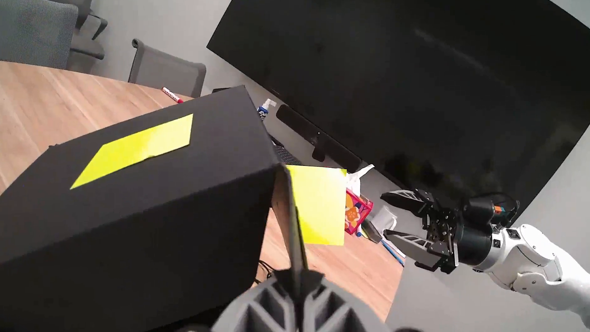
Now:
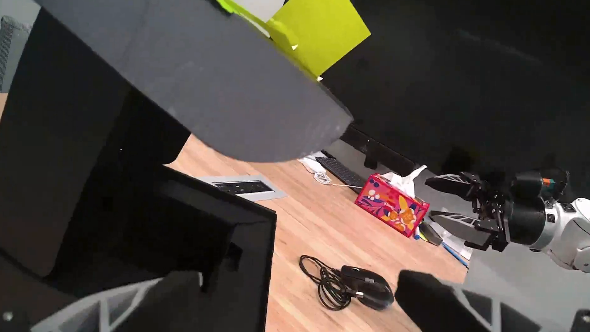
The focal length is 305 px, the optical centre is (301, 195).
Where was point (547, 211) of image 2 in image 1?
[494, 236]
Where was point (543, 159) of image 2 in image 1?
[480, 164]
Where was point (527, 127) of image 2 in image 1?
[472, 136]
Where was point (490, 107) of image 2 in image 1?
[439, 113]
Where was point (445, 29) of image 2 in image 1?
[406, 29]
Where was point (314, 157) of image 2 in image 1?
hidden
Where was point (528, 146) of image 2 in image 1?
[470, 155]
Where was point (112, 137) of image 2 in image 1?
moved
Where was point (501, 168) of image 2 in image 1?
[442, 173]
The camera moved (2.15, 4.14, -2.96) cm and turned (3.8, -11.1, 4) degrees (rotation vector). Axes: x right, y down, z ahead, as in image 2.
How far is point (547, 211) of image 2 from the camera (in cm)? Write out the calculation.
Match in image 1: (494, 236)
Lens distortion: too large to triangulate
Estimated depth ≈ 40.2 cm
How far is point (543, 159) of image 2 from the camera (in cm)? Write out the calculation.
Match in image 1: (480, 164)
Lens distortion: too large to triangulate
Estimated depth ≈ 102.1 cm
